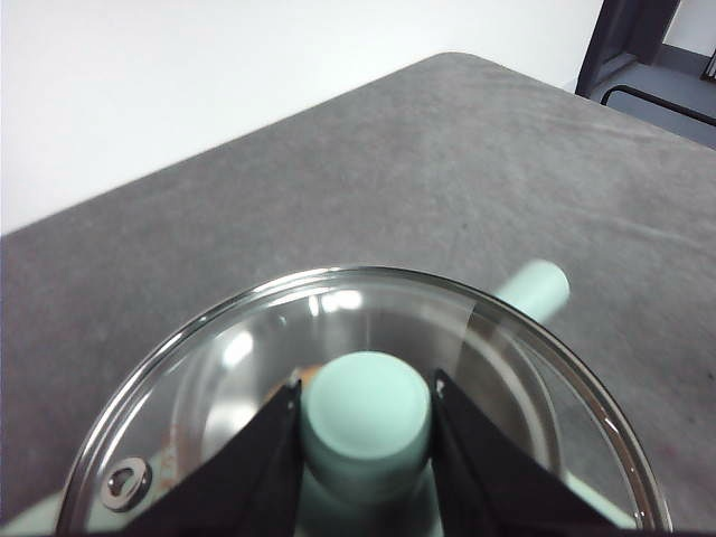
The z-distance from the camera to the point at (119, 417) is 14.8cm.
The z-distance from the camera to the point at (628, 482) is 14.3cm.
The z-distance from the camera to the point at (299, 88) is 64.4cm.
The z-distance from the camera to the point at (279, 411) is 10.1cm.
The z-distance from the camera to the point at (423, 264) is 47.9cm.
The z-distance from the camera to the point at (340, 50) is 66.4cm.
